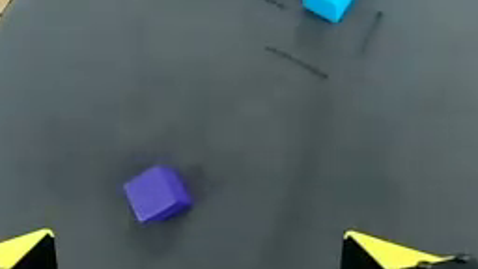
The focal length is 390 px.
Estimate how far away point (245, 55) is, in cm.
29.8
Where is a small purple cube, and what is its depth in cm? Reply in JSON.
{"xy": [155, 193], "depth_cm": 25.6}
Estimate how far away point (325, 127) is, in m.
0.26
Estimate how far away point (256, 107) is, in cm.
28.3
